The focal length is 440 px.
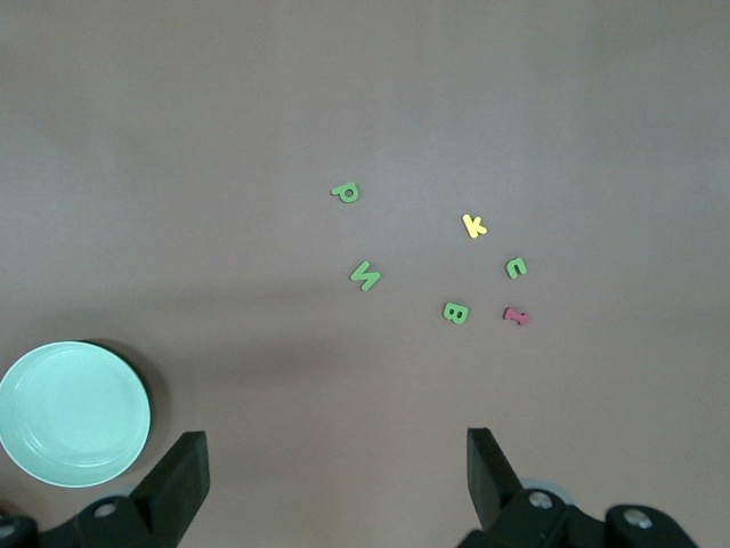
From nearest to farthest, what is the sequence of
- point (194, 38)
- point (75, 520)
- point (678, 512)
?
1. point (75, 520)
2. point (194, 38)
3. point (678, 512)

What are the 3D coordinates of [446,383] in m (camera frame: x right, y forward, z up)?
(0.110, 0.614, -0.149)

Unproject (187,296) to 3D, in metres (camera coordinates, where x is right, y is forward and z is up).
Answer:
(-0.241, 0.592, -0.027)

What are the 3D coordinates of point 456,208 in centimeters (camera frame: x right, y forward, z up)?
(12.0, 59.2, 9.1)

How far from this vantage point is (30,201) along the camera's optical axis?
574 millimetres

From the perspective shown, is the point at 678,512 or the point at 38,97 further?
the point at 678,512

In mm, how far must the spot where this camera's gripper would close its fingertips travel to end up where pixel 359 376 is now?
452

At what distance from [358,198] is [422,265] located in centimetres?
12.4

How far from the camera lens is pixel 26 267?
0.581m

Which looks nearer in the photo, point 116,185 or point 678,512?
point 116,185

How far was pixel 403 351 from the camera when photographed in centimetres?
60.8

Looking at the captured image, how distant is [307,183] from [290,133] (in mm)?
68

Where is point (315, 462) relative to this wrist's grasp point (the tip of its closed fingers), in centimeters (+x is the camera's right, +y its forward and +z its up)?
(-6.2, 45.6, -20.3)

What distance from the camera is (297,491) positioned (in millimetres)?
623

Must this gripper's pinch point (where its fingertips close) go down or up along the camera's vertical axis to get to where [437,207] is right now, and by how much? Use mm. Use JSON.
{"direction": "up", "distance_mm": 152}

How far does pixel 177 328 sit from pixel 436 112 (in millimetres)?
450

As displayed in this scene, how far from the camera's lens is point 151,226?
0.582 meters

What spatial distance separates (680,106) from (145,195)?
723 millimetres

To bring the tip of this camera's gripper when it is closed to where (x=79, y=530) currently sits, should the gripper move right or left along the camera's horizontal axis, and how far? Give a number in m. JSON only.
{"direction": "left", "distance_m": 0.053}

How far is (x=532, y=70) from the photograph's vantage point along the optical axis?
1.894ft

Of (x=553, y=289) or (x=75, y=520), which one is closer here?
(x=75, y=520)

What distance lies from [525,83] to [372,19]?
0.216 meters

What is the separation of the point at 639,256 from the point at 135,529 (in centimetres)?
67.0

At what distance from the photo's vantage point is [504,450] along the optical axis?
2.054ft

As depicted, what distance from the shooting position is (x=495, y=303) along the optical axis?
0.605 meters

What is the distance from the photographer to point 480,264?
0.600 meters

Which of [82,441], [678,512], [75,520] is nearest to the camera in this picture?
[75,520]
